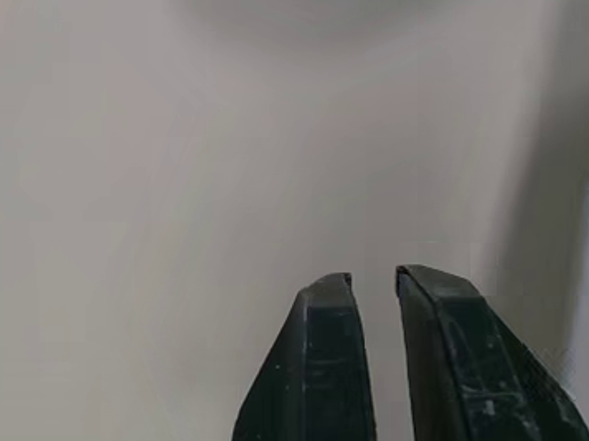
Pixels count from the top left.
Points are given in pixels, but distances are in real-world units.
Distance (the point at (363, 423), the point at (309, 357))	0.011 m
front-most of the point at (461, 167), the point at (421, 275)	the point at (421, 275)
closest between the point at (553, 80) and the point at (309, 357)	the point at (309, 357)
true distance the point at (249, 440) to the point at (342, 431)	0.009 m
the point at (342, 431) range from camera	0.063 m
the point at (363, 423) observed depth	0.064 m
